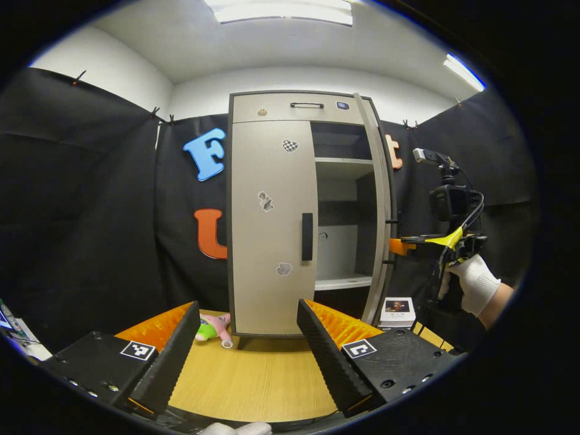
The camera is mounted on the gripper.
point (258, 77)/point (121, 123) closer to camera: Point (121, 123)
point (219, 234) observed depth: 97.1 cm
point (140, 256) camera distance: 75.3 cm
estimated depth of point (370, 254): 72.5 cm
